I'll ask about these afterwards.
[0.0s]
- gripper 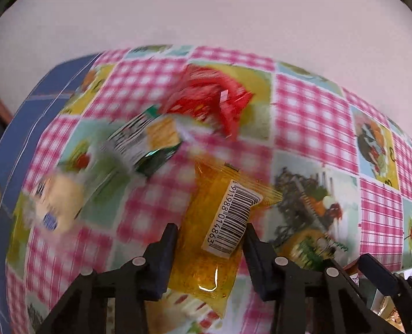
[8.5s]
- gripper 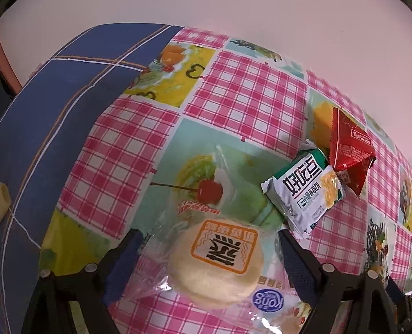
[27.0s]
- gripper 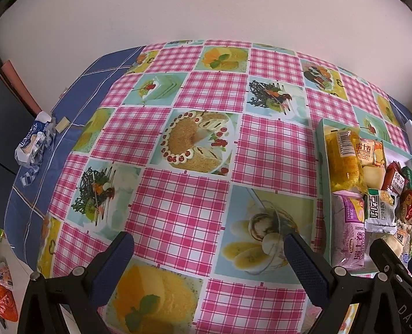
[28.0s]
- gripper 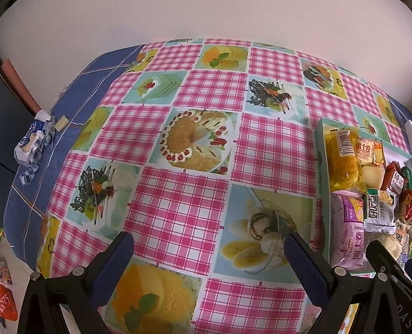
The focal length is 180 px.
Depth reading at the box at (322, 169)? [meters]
0.22 m.
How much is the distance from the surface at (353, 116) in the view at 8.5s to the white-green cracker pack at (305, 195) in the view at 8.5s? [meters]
0.20 m.
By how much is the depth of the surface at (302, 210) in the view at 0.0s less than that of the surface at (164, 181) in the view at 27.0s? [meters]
0.10 m.
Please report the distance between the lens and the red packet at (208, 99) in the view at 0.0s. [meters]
0.15 m.
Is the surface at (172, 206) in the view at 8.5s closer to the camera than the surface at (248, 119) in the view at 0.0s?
Yes.
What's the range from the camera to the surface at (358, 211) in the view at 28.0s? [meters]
0.16 m.
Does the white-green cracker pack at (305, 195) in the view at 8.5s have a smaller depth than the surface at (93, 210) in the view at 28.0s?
Yes.
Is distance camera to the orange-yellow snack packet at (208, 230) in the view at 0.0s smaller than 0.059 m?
No.
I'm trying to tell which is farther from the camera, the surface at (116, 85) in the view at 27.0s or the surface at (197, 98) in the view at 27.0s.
The surface at (116, 85) in the view at 27.0s.
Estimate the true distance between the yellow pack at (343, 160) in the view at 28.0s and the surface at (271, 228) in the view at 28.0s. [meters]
0.13 m.
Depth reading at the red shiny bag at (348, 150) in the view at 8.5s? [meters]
0.13 m.
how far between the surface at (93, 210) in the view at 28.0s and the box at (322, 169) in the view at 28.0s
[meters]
0.34 m.
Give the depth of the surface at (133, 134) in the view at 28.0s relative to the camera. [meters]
0.29 m.
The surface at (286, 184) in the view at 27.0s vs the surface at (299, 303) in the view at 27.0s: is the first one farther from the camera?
Yes.
